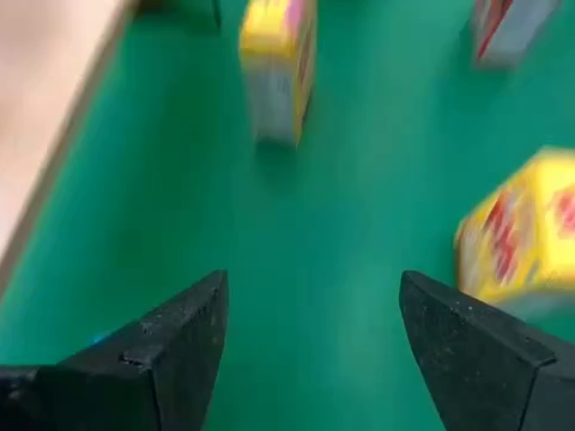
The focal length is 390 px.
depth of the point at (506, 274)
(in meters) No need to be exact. Its depth is about 0.24 m.
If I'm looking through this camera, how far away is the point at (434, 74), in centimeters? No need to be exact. 39 cm, roughly.
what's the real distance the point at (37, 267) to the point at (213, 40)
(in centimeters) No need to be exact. roughly 28 cm
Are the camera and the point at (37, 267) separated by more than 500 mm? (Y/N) N
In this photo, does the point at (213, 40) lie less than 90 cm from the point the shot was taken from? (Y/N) Y
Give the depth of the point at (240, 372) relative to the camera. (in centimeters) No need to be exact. Depth: 29 cm.
